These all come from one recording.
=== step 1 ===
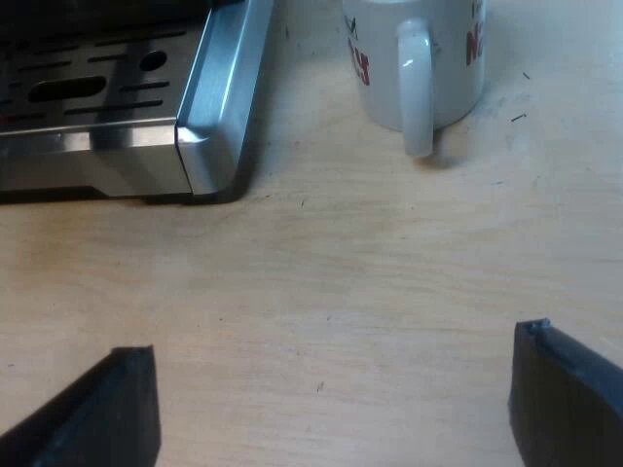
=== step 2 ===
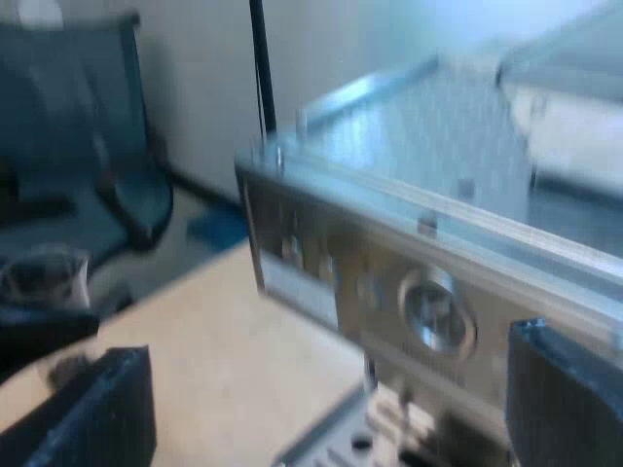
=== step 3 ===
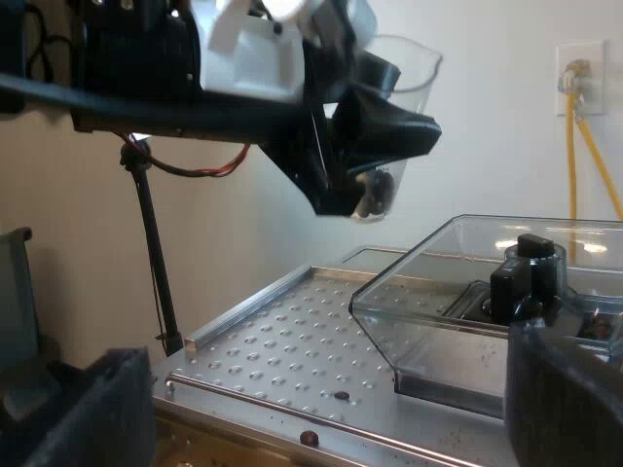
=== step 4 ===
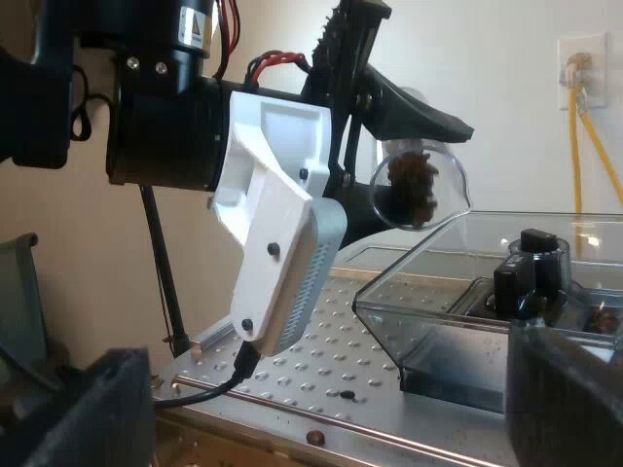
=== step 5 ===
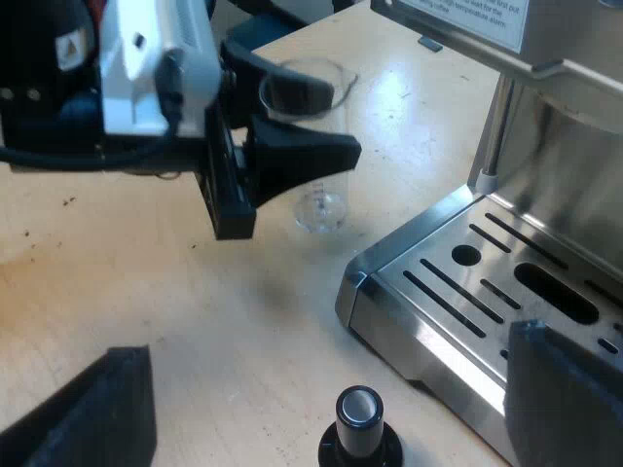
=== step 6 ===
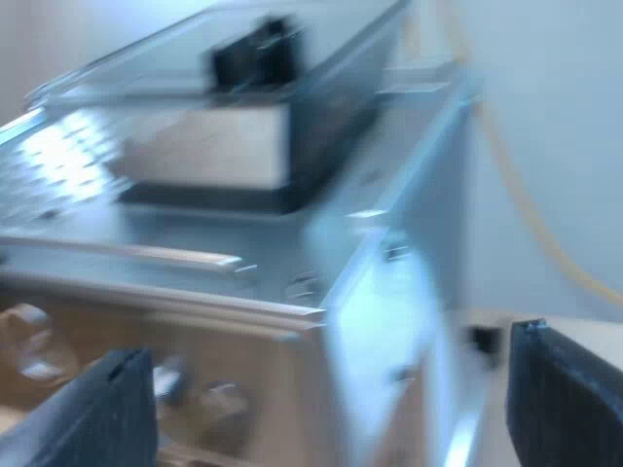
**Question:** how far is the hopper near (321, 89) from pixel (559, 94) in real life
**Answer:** around 0.362 m

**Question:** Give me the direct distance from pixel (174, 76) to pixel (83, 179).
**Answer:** around 0.081 m

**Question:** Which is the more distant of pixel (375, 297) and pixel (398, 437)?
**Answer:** pixel (398, 437)

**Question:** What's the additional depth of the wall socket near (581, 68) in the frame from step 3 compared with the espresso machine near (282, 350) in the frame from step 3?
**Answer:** around 0.594 m

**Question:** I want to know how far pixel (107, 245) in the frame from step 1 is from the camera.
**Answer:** around 0.376 m

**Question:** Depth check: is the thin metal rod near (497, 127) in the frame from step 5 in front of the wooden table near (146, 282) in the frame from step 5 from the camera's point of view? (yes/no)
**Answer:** yes

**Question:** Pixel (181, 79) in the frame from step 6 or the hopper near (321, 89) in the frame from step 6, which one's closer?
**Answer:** the hopper near (321, 89) in the frame from step 6

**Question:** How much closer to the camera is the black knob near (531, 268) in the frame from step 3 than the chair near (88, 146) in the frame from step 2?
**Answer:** 1.044 m

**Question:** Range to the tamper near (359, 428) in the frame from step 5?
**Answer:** around 0.305 m

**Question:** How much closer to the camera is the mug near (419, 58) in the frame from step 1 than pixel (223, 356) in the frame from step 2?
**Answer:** 0.408 m

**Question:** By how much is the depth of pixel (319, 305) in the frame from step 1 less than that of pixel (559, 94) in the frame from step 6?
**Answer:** 0.231 m

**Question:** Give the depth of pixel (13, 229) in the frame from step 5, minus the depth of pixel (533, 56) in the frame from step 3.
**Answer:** -0.520 m

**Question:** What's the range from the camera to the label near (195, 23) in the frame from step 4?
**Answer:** around 0.290 m

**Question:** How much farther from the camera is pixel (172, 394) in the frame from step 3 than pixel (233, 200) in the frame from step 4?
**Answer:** 0.055 m

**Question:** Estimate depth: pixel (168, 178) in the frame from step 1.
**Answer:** around 0.357 m

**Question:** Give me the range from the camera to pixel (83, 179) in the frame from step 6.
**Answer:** around 0.341 m

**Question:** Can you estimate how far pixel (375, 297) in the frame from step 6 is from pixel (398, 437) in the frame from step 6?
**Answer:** around 0.159 m

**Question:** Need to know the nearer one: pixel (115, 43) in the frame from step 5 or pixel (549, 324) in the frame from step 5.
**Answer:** pixel (115, 43) in the frame from step 5

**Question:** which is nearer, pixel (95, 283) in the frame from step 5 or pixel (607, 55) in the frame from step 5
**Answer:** pixel (607, 55) in the frame from step 5

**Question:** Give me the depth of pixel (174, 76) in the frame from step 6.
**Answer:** around 0.358 m

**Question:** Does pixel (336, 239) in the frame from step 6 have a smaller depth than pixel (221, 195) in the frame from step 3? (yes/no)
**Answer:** yes

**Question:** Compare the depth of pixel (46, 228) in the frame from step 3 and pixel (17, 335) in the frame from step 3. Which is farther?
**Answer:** pixel (46, 228) in the frame from step 3

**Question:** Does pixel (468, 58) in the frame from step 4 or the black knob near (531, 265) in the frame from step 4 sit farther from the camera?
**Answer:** pixel (468, 58) in the frame from step 4

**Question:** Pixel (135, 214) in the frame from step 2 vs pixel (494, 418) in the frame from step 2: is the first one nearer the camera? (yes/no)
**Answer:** no

